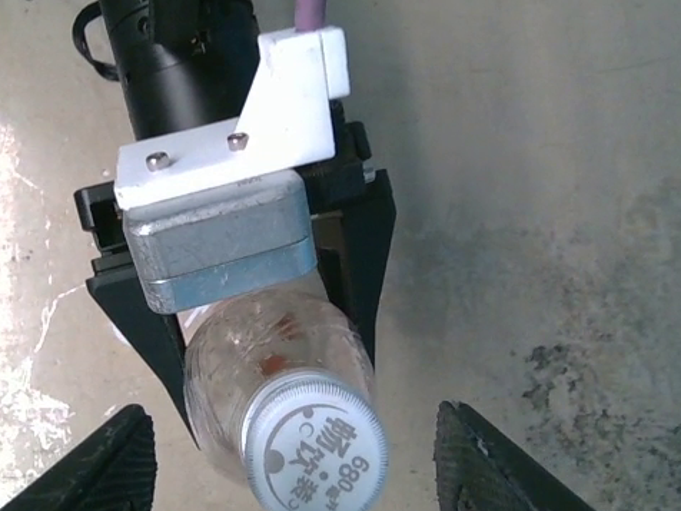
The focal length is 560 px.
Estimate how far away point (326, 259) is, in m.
0.21
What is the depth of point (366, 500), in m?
0.11
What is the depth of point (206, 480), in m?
0.35
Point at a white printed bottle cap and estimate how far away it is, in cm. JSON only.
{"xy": [318, 454], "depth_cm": 11.2}
